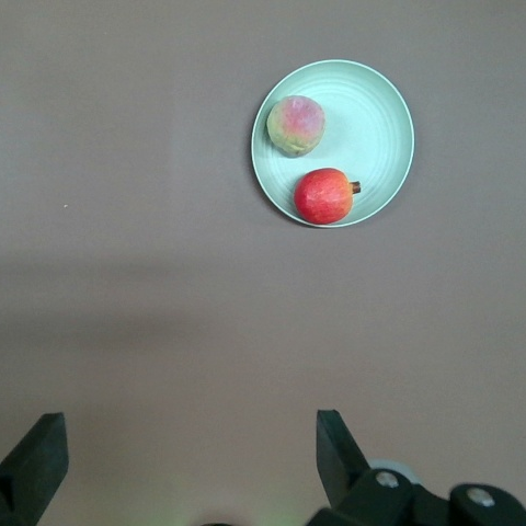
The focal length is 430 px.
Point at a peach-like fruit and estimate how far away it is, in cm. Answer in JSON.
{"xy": [297, 123], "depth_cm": 53.3}
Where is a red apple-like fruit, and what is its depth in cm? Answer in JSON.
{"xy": [323, 197], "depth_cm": 54.8}
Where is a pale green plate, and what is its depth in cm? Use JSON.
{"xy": [381, 110], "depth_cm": 58.4}
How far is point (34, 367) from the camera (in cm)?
65.1
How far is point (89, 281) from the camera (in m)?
0.631
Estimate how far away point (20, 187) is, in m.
0.611
